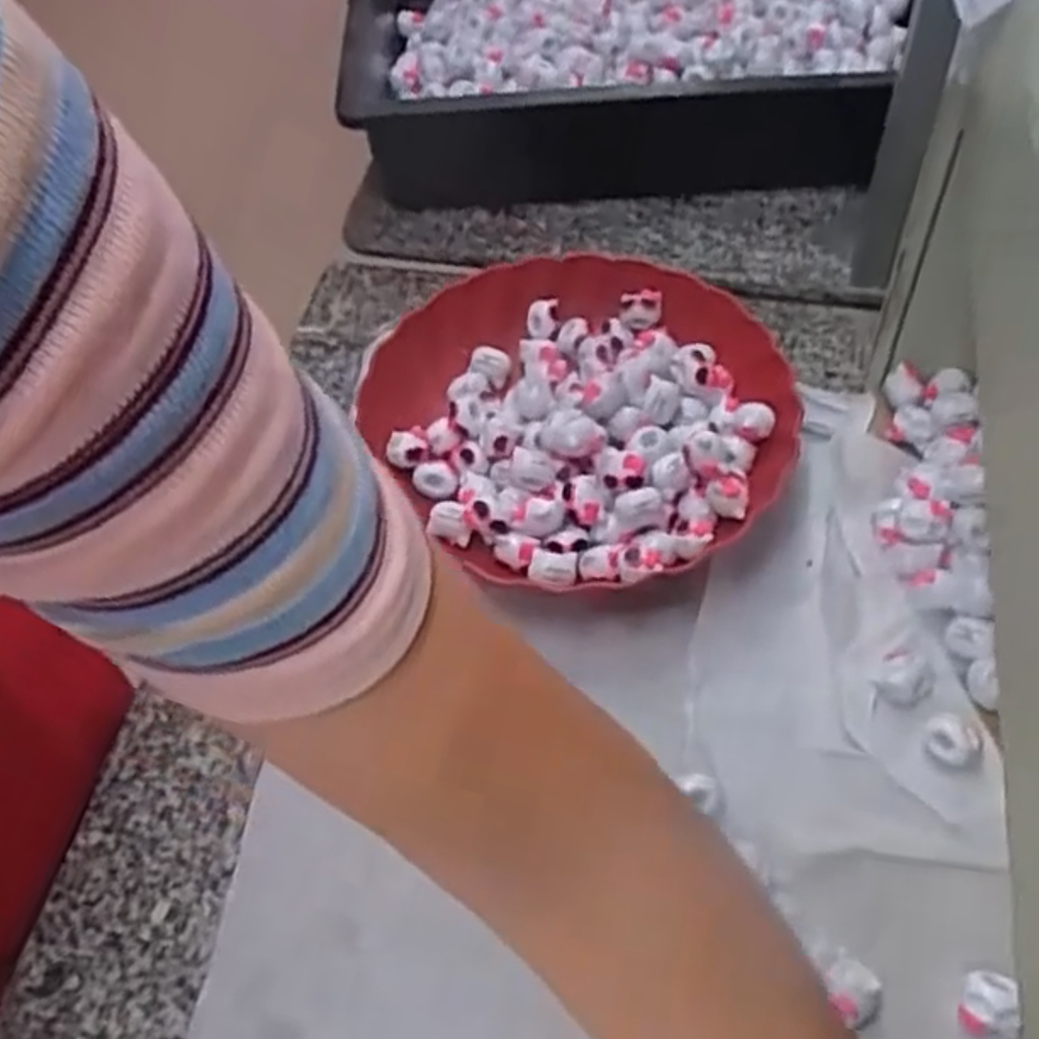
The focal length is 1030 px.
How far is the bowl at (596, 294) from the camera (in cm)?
60.4
